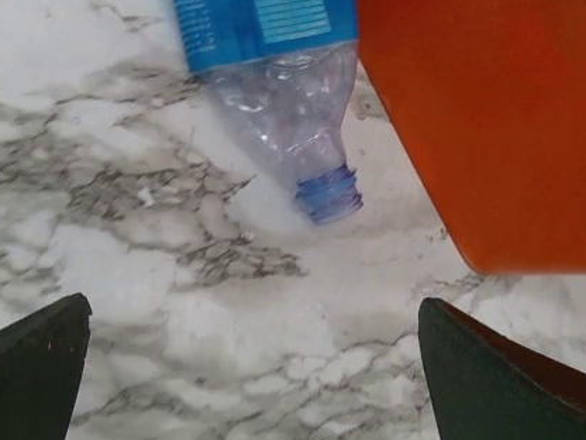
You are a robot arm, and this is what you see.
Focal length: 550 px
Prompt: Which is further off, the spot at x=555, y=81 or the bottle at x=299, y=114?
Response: the bottle

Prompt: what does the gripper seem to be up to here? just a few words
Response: reaching to pick up a bottle

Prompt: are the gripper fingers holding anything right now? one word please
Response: no

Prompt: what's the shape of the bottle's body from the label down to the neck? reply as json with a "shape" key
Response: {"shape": "tapered"}

